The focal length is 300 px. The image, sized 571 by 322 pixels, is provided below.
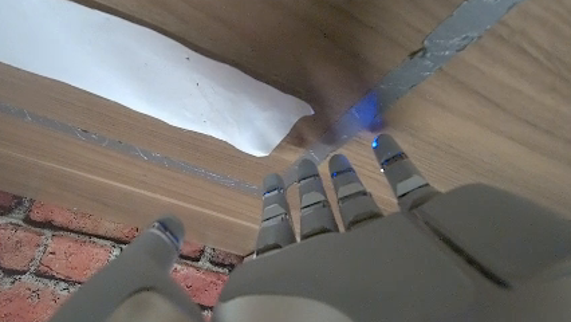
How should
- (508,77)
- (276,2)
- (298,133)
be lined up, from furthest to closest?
(298,133)
(508,77)
(276,2)

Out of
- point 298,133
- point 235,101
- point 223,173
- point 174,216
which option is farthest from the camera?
point 174,216

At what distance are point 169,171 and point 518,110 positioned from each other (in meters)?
0.270

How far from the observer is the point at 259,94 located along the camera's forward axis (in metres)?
0.187

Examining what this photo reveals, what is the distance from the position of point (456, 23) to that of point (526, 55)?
0.039 meters

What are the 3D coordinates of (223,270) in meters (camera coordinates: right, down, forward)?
(-0.113, 0.178, 0.520)

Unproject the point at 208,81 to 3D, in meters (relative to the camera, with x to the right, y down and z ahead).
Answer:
(-0.048, -0.045, 0.181)

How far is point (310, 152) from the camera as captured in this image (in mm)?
233

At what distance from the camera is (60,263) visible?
0.411 m

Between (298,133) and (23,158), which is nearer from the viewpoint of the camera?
(298,133)

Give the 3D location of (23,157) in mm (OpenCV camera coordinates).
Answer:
(-290, -4, 303)

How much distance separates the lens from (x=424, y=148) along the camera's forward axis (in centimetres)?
21.5

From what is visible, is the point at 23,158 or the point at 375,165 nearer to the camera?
the point at 375,165

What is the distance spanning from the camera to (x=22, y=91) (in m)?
0.209

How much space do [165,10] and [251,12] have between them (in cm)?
4.4

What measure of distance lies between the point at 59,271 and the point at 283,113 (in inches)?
16.91

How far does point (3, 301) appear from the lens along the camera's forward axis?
36.7 centimetres

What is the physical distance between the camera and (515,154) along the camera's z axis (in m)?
0.211

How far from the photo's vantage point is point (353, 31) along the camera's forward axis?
146mm

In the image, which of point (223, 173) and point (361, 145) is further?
point (223, 173)

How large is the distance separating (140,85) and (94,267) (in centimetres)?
36.6

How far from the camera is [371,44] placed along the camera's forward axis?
5.98 inches

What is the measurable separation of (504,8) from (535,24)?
0.65 inches
